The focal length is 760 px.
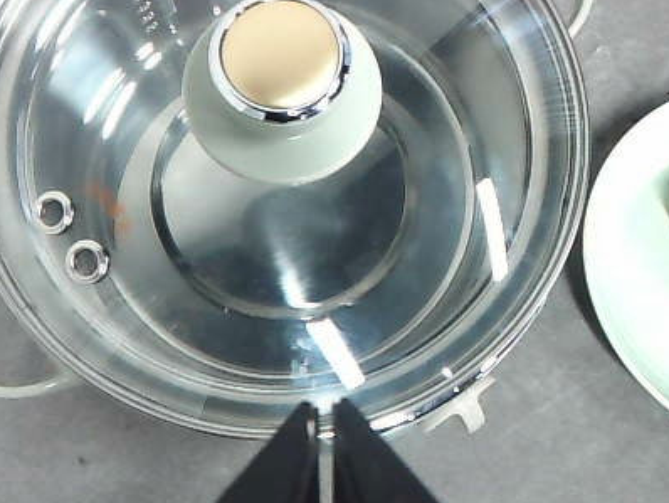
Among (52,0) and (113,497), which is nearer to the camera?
(52,0)

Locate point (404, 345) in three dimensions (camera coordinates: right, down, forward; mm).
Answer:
(30, 40, 325)

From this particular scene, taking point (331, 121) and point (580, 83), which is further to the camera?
point (580, 83)

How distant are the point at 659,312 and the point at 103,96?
319 millimetres

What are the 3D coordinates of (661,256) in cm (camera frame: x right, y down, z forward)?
(18.8, 0.3, 44.1)

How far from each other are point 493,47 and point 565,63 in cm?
3.7

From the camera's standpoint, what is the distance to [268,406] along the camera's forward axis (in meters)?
0.28

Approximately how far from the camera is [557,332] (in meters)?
0.43

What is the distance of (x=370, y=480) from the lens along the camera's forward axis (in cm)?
9.8

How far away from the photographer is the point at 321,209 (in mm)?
406

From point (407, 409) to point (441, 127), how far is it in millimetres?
173

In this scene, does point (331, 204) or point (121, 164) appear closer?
point (121, 164)

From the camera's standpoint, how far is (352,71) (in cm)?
26.2

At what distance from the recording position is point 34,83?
312 mm

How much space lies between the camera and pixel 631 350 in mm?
417

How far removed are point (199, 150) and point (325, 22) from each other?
16.1 centimetres

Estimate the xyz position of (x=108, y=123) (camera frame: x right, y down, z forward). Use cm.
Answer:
(-10.7, -6.1, 36.2)

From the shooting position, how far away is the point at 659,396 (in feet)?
1.33

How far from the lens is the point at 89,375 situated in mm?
278

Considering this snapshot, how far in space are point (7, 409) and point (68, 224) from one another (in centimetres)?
14.8

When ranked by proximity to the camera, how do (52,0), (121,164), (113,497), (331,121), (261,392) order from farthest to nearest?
(113,497), (121,164), (52,0), (261,392), (331,121)

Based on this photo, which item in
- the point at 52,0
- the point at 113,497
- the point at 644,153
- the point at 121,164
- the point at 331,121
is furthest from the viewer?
the point at 644,153

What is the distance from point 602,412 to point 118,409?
26.3 centimetres
